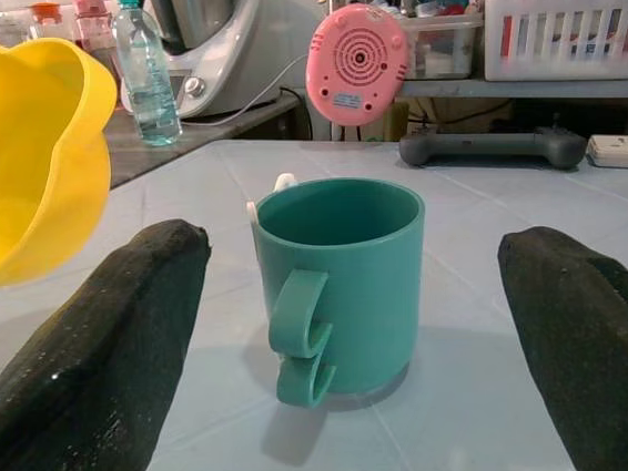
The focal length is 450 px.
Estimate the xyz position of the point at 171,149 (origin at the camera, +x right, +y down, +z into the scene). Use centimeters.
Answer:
(-22.9, -14.0, 72.1)

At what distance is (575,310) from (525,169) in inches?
18.97

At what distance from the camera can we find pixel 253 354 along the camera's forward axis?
0.872ft

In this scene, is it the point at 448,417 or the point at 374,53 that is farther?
the point at 374,53

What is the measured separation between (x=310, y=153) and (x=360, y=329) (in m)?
0.48

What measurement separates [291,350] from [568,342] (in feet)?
0.36

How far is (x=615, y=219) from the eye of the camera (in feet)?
1.24

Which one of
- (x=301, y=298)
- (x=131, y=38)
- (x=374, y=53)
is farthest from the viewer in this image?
(x=131, y=38)

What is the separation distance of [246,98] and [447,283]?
2.329 ft

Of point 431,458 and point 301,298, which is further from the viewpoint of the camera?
point 431,458

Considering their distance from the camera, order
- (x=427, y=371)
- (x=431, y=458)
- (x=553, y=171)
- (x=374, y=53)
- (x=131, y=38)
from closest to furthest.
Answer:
(x=431, y=458) → (x=427, y=371) → (x=553, y=171) → (x=374, y=53) → (x=131, y=38)

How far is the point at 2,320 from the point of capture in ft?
1.05

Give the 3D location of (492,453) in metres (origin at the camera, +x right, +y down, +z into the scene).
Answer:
(0.078, 0.096, 0.194)

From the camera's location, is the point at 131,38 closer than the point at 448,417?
No

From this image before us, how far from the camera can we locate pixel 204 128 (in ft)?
2.70

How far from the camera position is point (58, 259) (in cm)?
19.0

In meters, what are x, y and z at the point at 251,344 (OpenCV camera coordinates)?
(-0.038, 0.066, 0.274)

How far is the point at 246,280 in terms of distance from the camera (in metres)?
0.34

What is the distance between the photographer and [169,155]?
691 mm

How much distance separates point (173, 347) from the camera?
0.08 meters

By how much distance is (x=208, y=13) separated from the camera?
863 mm

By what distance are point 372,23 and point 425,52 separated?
0.305 feet

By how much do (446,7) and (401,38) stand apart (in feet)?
0.68
